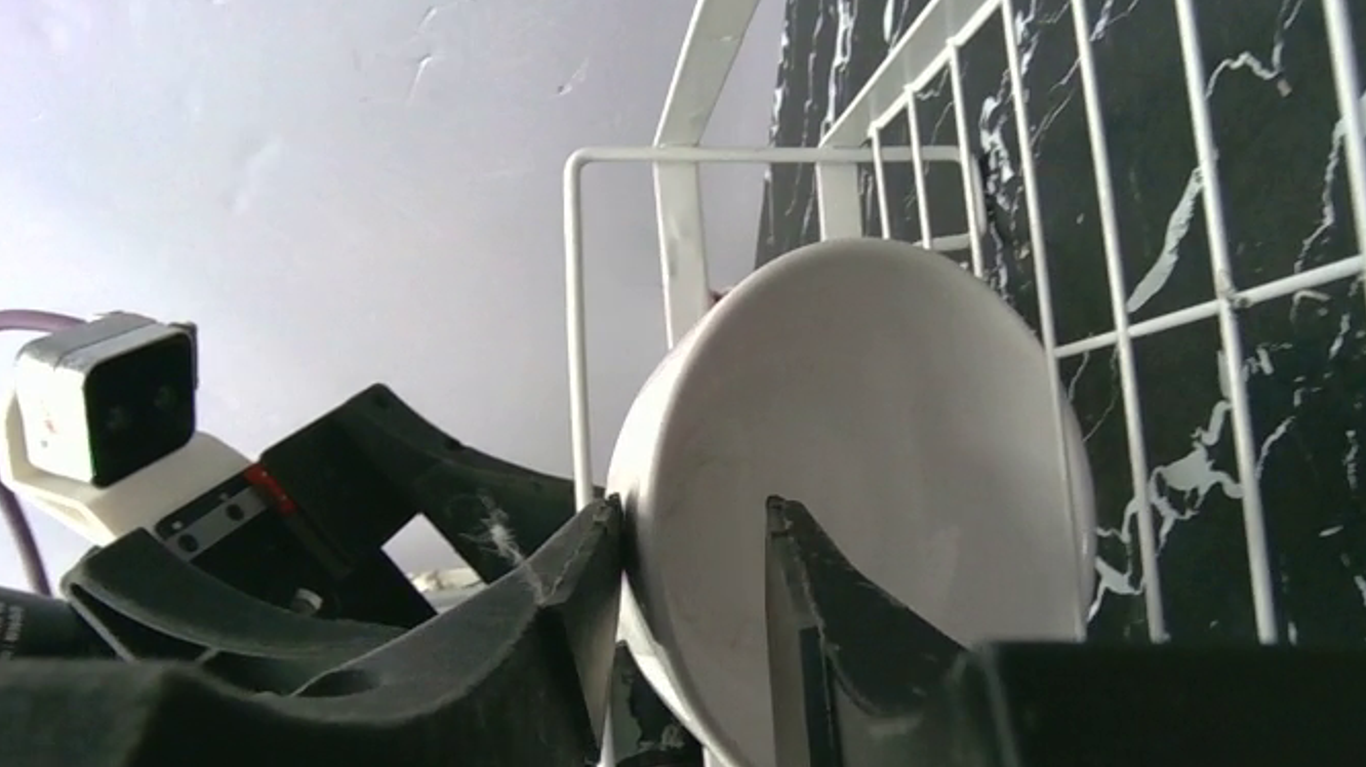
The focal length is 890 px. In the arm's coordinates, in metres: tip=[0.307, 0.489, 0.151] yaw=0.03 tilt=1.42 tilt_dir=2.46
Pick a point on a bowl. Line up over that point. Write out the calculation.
Bowl: at (872, 468)
Going straight down, the gripper lands at: (1332, 478)
Error right in the image ≈ -0.031 m
Error up in the image ≈ -0.001 m
Image right, in the arm's axes = (cos(yaw), sin(yaw)) = (cos(0.03), sin(0.03)) = (1.000, 0.030)
Image up, in the arm's axes = (-sin(yaw), cos(yaw)) = (-0.030, 1.000)
Move = error right × image right + error up × image up = -0.031 × (1.000, 0.030) + (-0.001) × (-0.030, 1.000) = (-0.031, -0.002) m
Target = tip + move = (0.307, 0.489) + (-0.031, -0.002) = (0.276, 0.487) m
Distance to move = √((-0.031)² + (-0.002)²) = 0.031 m
Lined up before moving (within 0.02 m)? 0.031 ≥ 0.02, so no
